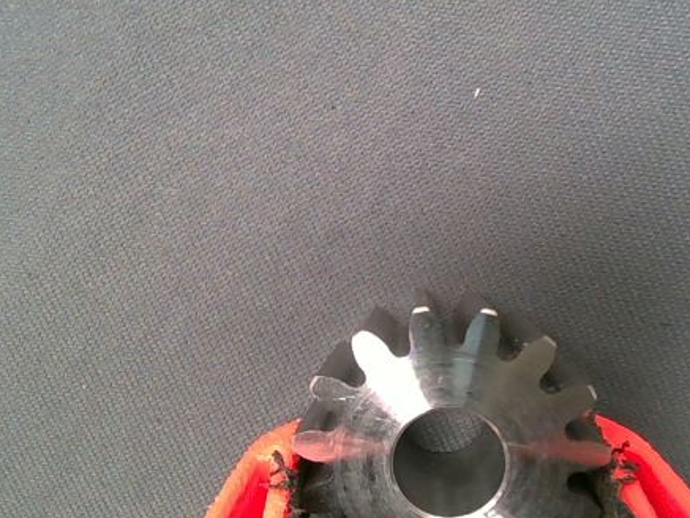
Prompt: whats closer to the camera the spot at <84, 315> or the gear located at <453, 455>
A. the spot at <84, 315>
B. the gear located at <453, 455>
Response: B. the gear located at <453, 455>

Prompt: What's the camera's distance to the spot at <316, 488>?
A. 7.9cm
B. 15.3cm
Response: A. 7.9cm

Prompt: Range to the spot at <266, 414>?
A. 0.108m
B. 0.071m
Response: A. 0.108m

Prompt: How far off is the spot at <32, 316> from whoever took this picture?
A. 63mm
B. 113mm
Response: B. 113mm

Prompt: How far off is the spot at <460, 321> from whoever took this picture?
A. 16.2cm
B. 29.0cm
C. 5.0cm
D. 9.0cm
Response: D. 9.0cm

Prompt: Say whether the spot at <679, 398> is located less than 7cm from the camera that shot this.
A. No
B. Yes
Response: A. No

